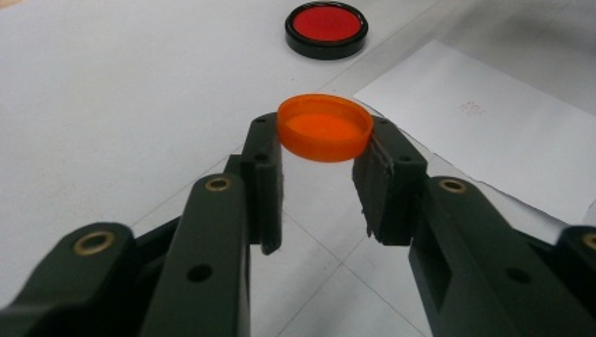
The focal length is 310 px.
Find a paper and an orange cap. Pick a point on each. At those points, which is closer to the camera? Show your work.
Paper: at (509, 134), depth: about 19.8 cm
Orange cap: at (324, 122), depth: about 10.9 cm
Compare the depths: 10.9 < 19.8
Closer to the camera: orange cap
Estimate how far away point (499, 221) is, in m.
0.07
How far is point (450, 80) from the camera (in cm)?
22.9
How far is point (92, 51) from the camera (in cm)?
25.1
